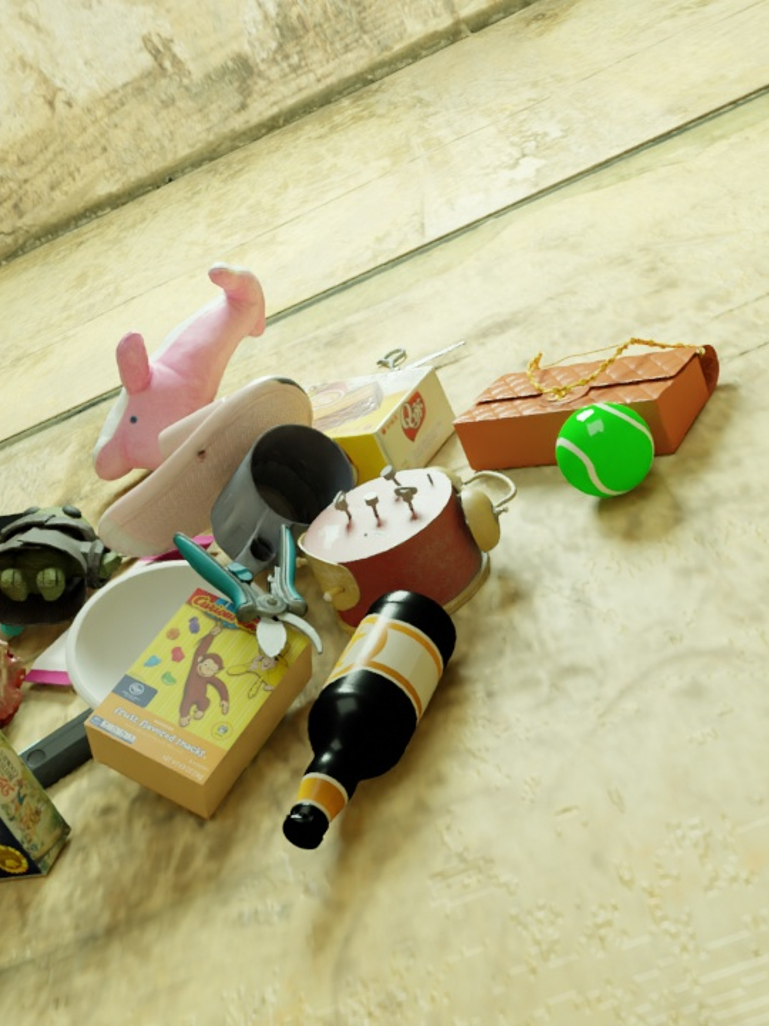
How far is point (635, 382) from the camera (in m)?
0.97
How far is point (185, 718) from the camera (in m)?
0.82
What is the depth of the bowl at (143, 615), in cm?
91.7
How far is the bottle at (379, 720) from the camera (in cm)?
76.0
